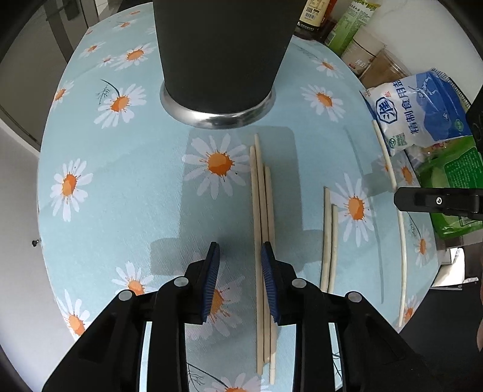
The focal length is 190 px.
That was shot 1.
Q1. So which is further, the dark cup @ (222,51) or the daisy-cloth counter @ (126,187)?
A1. daisy-cloth counter

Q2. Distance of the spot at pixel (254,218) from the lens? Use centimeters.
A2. 13.7

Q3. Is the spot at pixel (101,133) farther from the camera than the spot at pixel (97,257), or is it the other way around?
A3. spot at pixel (101,133)

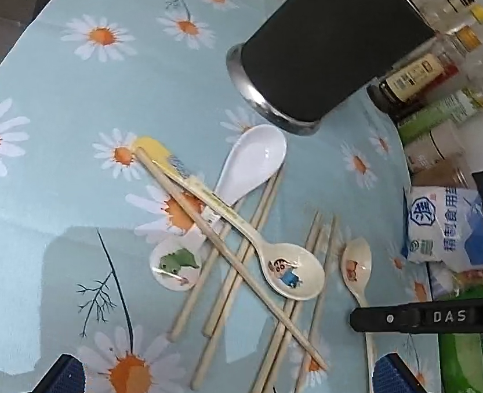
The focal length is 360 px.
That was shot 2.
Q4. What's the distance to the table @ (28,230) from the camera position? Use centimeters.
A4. 15.8

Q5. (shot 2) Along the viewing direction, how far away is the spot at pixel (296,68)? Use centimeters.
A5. 28.7

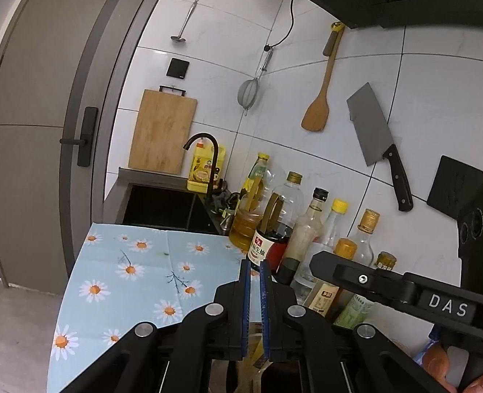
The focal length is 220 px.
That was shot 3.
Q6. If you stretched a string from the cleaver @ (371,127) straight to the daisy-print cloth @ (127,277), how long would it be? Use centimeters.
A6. 57.6

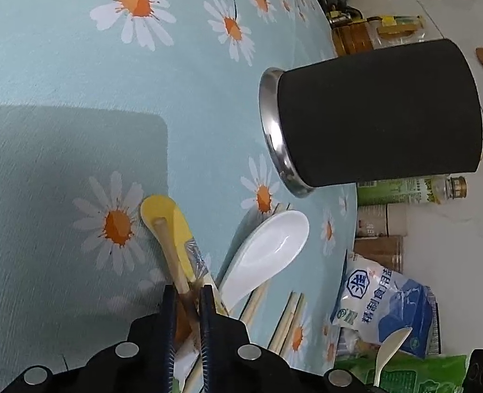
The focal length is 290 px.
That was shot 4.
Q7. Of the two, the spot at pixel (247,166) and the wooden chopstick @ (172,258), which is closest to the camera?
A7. wooden chopstick @ (172,258)

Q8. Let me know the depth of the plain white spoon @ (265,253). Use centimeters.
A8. 16.9

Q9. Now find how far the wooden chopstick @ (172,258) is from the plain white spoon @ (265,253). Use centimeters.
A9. 6.9

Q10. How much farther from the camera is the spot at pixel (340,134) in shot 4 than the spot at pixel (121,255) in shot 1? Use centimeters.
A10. 8.3

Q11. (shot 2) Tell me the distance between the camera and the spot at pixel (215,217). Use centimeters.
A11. 22.7

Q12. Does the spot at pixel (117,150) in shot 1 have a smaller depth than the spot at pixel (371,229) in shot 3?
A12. Yes

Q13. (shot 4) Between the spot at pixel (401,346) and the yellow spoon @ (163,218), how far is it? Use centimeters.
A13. 36.8

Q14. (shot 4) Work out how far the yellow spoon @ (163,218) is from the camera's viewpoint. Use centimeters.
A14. 11.6

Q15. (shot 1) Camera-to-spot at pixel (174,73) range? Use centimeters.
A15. 10.9

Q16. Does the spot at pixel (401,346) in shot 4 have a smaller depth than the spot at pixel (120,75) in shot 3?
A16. Yes

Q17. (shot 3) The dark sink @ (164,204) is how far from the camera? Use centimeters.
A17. 98.1

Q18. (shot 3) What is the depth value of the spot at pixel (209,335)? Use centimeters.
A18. 6.9

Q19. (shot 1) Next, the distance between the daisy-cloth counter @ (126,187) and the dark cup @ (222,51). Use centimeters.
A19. 12.0

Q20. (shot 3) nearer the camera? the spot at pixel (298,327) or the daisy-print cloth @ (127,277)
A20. spot at pixel (298,327)

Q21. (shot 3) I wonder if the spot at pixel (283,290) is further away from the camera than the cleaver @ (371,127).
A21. No

